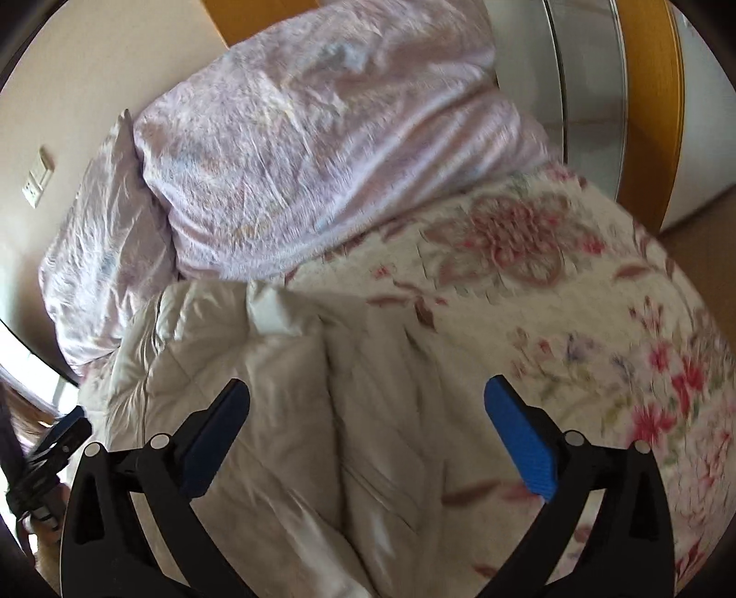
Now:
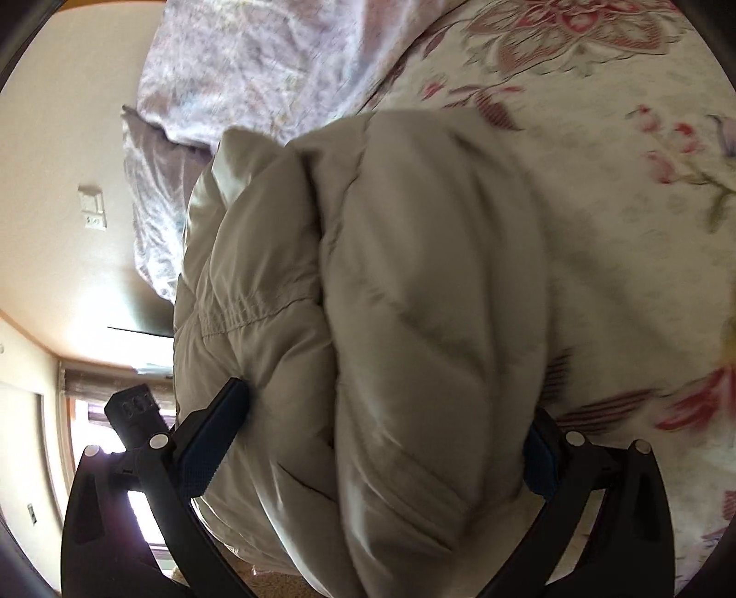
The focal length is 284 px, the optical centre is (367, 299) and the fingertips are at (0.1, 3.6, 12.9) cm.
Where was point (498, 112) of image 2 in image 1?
[429, 317]
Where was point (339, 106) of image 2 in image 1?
[296, 244]
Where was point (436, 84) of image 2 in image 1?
[386, 271]
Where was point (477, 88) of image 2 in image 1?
[416, 288]
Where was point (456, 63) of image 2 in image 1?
[406, 260]
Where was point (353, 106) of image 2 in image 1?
[310, 251]
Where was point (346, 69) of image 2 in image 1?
[320, 220]
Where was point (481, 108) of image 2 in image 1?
[417, 310]
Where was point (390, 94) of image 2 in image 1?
[345, 259]
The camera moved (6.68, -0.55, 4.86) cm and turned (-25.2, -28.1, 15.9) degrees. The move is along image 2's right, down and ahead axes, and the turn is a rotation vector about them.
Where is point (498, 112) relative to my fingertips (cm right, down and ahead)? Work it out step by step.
Match in image 1: (429, 317)
Lens distortion: too large to triangulate
Estimated depth ~ 11.6 cm
Right of the camera ~ 7.1 cm
Down from the camera ~ -10.0 cm
From the fingertips = (right, down, depth) - fingertips = (7.1, -10.0, 11.6) - (0.1, 3.6, 12.9) = (7.0, -13.6, -1.3) cm
Between the fingers? no
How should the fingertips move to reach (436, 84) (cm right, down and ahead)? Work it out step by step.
Match in image 1: (386, 271)
Lens distortion: too large to triangulate
Estimated depth ~ 15.5 cm
Right of the camera ~ 5.0 cm
Down from the camera ~ -15.3 cm
From the fingertips = (right, down, depth) - fingertips = (5.0, -15.3, 15.5) - (0.1, 3.6, 12.9) = (4.9, -18.9, 2.6) cm
Between the fingers? no
